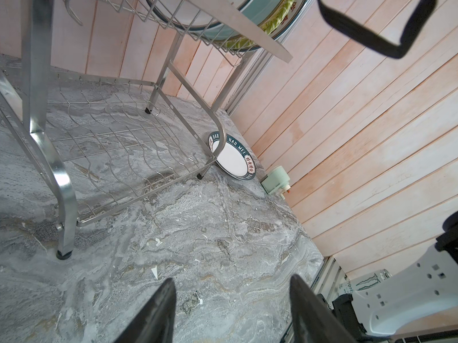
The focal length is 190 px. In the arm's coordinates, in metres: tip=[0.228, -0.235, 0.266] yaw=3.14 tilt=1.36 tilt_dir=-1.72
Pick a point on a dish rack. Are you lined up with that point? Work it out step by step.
Dish rack: pixel (103, 147)
Spot straight below the gripper: below the image
Offset right in the image ≈ -0.145 m
Offset up in the image ≈ 0.300 m
Image right, in the arm's axes = (cos(yaw), sin(yaw)) = (cos(3.14), sin(3.14)) = (-1.000, 0.002)
Image up, in the arm's axes = (-sin(yaw), cos(yaw)) = (-0.002, -1.000)
Move = offset right × image right + offset up × image up = -0.145 × (-1.000, 0.002) + 0.300 × (-0.002, -1.000) = (0.144, -0.300) m
Goal = tip + move = (0.228, -0.235) + (0.144, -0.300) = (0.372, -0.535) m
Distance to move = √(0.144² + (-0.300)²) = 0.333 m
Lined up (within 0.02 m)? 0.333 ≥ 0.02, so no
